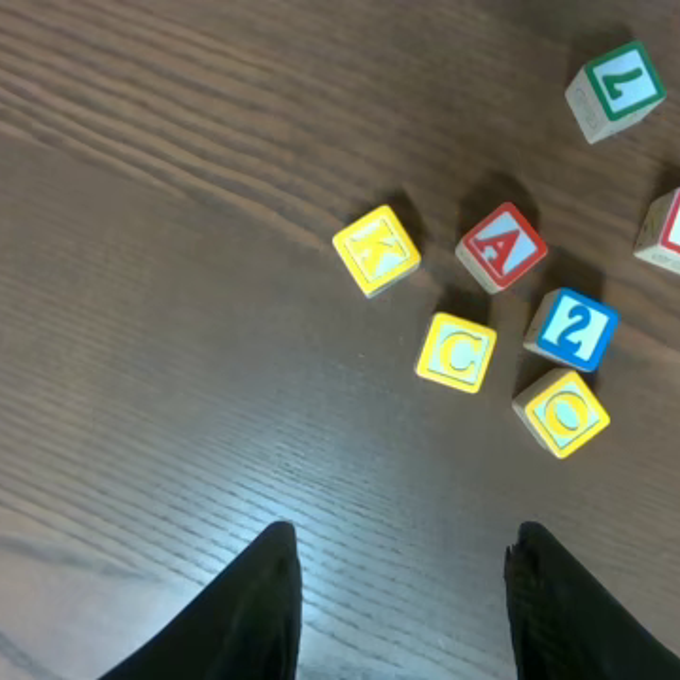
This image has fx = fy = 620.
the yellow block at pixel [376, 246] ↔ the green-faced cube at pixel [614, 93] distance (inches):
5.1
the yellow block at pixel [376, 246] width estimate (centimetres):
3.0
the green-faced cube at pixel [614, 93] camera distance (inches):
10.9
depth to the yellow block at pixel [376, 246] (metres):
0.274
